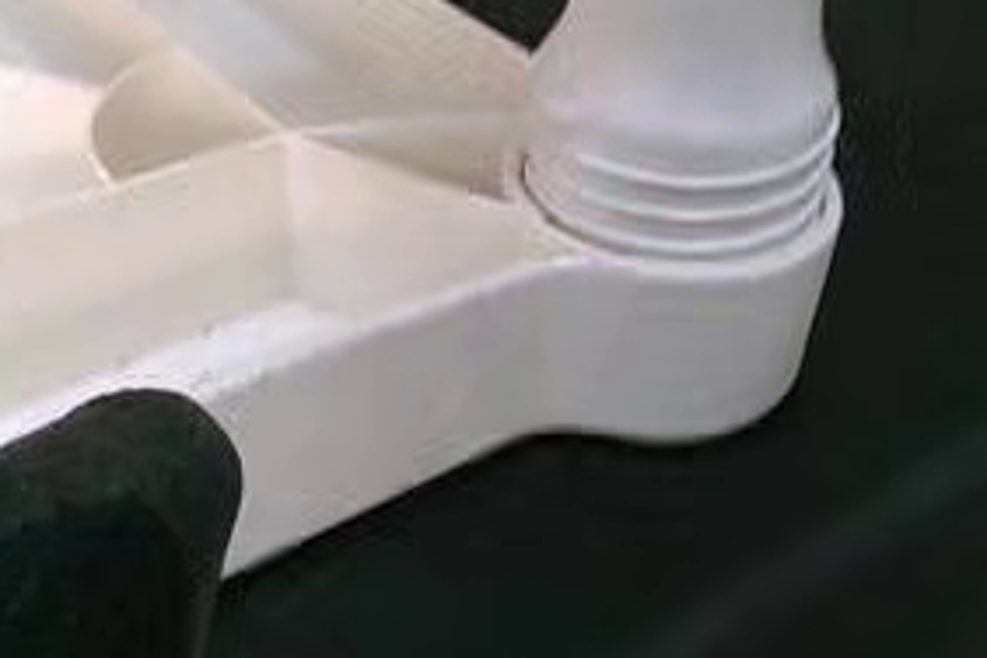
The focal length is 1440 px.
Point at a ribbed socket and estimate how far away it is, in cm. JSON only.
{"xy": [677, 180], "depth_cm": 22.7}
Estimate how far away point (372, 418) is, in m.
0.212
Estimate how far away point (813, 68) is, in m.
0.229
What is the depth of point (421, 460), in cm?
22.4
